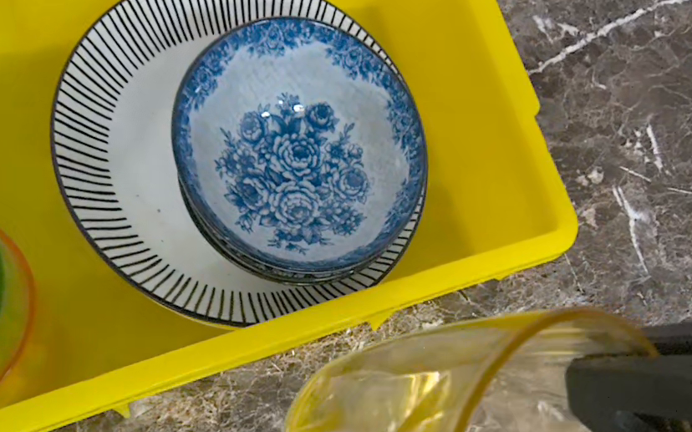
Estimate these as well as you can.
The estimated depth of point 65,282 from the camera is 330 millimetres.
Relative to the camera, the striped-rim plate at pixel 126,140 sits at a depth of 332 millimetres.
From the look of it, the blue-floral bowl at pixel 296,140 is 313 millimetres from the camera.
Along the optical axis, point 466,89 lies beyond point 348,77 by 67 millimetres.
Point 200,413 sits 324 millimetres from the camera.
From the striped-rim plate at pixel 126,140 to the blue-floral bowl at pixel 296,140 it is 98 millimetres.
